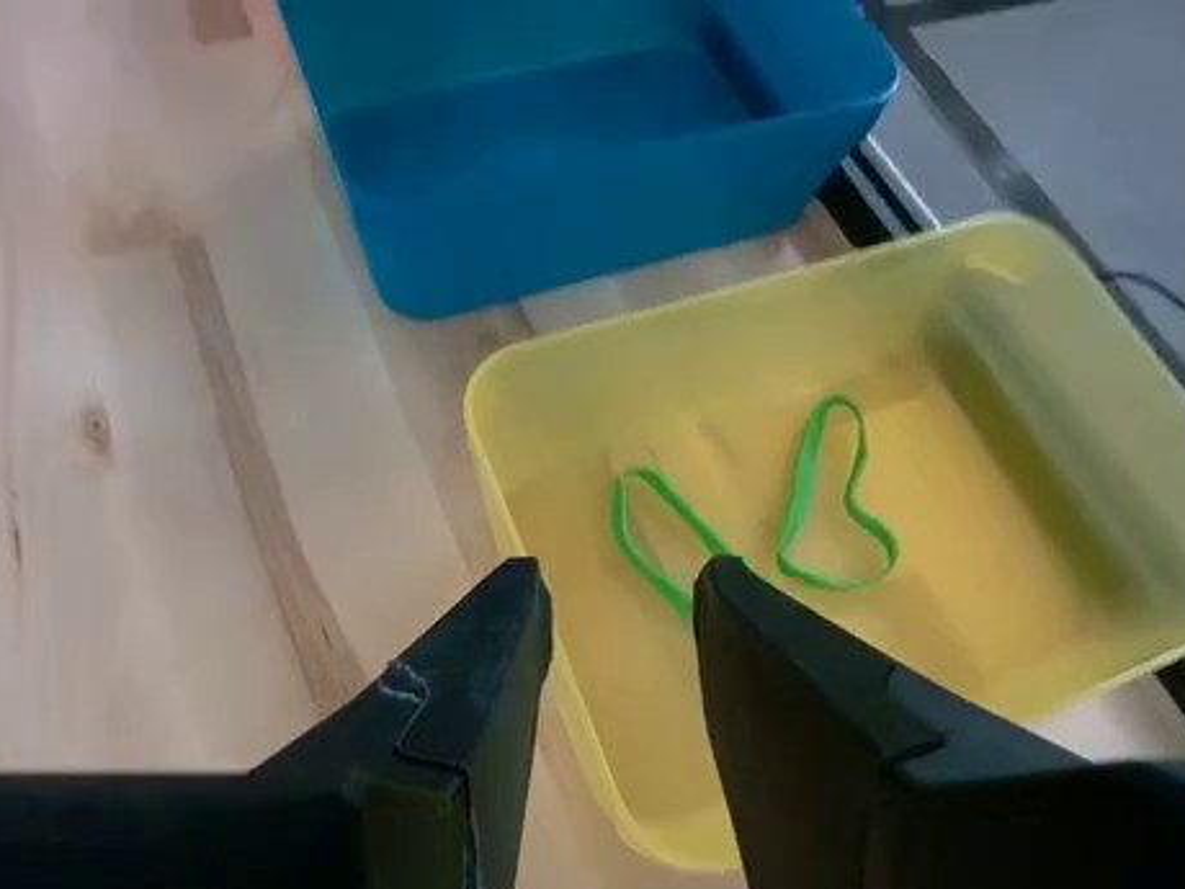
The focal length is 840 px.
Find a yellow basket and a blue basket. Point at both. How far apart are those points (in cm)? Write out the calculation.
Yellow basket: pixel (1175, 516), depth ≈ 22.9 cm
Blue basket: pixel (508, 184), depth ≈ 23.7 cm
Difference in the image plane ≈ 20.7 cm
Depth difference = 23.7 − 22.9 = 0.8 cm
Distance = √(difference in the image plane² + depth difference²) = √(20.7² + 0.8²) = 20.7 cm
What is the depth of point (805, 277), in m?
0.230
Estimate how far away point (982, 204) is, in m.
1.510
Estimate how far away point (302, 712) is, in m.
0.228
